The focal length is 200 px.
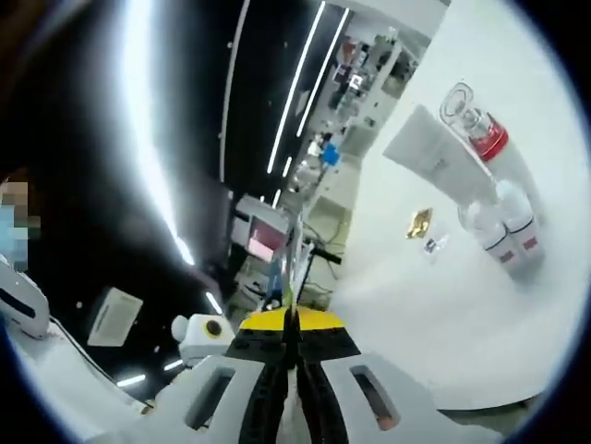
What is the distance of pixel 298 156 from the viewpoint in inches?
203.94

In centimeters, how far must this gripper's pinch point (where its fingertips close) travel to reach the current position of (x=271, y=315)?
4.0

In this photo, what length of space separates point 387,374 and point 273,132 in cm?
507.6

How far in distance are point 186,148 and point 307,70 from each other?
3492mm

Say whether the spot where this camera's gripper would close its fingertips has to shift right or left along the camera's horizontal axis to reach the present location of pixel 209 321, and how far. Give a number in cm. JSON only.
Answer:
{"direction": "left", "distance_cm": 12.2}

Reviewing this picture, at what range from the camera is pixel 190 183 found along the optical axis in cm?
61.7

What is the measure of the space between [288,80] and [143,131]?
3.580m

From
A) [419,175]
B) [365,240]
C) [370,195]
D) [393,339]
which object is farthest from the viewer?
[370,195]

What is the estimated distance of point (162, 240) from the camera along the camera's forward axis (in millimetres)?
2567

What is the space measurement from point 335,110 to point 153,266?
5.143 metres

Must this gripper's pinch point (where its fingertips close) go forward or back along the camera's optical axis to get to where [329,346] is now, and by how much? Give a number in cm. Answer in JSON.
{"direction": "back", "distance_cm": 6.1}

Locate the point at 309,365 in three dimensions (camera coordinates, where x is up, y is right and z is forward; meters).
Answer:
(-0.051, 0.006, 0.057)

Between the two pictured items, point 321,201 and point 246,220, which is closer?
point 246,220

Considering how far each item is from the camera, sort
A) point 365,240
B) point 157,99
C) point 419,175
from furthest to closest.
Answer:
point 157,99 > point 365,240 > point 419,175

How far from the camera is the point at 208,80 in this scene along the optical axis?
2.018 m

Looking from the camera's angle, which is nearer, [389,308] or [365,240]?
[389,308]

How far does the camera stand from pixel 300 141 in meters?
5.013

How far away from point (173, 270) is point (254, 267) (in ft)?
7.089

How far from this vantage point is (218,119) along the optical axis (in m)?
2.690

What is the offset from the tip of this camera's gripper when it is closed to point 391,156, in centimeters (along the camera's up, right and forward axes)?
(11.4, 7.7, 2.3)

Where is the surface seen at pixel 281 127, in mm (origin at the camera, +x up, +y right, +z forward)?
(2381, -283, 4474)

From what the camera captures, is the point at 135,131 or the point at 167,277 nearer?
the point at 135,131

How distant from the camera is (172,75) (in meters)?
1.524

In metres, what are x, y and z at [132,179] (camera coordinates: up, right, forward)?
(0.509, -1.906, 1.713)

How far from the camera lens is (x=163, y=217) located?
7.982 feet

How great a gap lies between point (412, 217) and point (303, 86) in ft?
16.390

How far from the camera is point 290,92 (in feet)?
12.809
